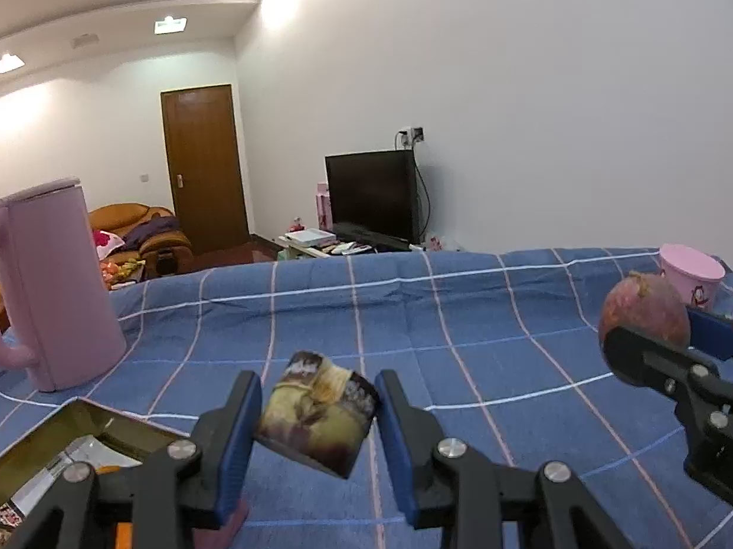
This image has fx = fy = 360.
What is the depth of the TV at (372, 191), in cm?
189.4
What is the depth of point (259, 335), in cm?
37.9
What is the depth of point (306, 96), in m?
2.48
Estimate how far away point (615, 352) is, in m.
0.11
